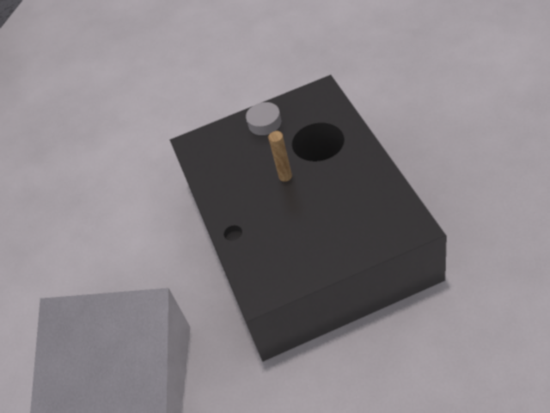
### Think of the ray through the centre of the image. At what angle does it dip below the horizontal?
50 deg.

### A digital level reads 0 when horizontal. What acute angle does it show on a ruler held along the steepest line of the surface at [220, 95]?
0 deg.

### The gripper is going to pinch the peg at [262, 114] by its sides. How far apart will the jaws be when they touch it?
1.6 centimetres.

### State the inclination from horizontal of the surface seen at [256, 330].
90 deg.

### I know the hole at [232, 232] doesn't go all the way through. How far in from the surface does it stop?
0.4 centimetres.

